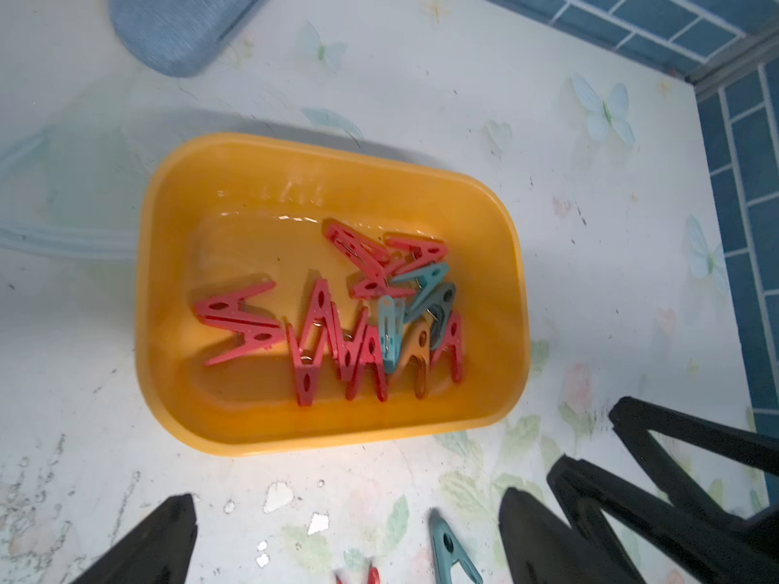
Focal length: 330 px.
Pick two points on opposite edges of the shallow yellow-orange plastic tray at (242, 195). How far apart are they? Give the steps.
Physical size ~ 24.4 cm
Edges: (136, 301), (522, 273)
Apparent size = sqrt((522 - 136)**2 + (301 - 273)**2) = 387 px
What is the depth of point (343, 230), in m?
0.258
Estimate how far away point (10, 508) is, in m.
0.182
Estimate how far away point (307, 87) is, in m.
0.277
